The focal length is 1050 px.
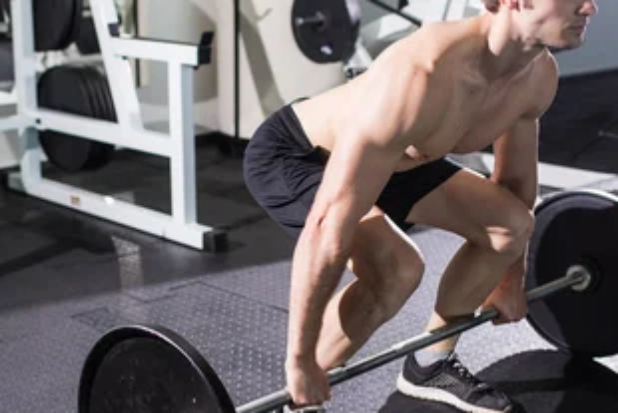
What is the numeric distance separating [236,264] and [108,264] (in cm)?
42

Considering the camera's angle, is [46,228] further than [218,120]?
No

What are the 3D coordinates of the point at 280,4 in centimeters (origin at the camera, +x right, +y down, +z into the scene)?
(-13, -89, 471)

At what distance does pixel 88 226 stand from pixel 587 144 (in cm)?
255

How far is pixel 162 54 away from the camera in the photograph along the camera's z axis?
348 cm

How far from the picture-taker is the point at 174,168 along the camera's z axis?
354cm

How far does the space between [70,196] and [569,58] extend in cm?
402

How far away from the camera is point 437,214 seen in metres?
2.15

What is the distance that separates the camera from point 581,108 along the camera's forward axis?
20.0 ft

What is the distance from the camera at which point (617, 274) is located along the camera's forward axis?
2.47 meters

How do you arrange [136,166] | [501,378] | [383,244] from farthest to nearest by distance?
[136,166] > [501,378] > [383,244]

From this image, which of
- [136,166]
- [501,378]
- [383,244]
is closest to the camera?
[383,244]

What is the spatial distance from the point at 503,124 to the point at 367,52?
255 centimetres

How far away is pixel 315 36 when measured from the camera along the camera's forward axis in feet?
14.3

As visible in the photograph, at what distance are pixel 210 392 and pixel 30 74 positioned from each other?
9.03 ft

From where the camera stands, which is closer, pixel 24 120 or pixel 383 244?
pixel 383 244

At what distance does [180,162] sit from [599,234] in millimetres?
1516

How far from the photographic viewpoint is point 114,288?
3168 millimetres

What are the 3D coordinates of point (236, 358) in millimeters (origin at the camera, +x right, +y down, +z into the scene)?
(-184, 383, 2639)

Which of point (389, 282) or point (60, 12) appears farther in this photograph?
point (60, 12)

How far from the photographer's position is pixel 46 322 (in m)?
2.88

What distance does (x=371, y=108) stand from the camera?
5.41ft

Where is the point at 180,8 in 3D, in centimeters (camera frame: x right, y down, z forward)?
(-60, -92, 493)
